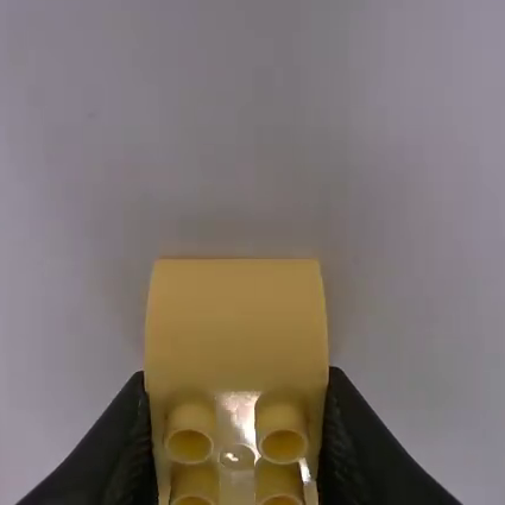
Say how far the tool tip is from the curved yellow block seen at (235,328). 22mm in a straight line.
